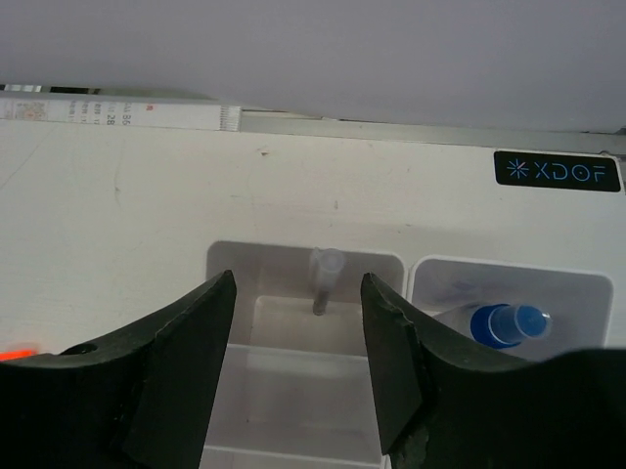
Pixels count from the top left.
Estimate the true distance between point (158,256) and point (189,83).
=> 6.7in
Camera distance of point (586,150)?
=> 14.5in
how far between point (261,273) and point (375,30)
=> 8.1in
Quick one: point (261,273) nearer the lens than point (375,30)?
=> yes
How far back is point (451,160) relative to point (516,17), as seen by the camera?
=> 3.1in
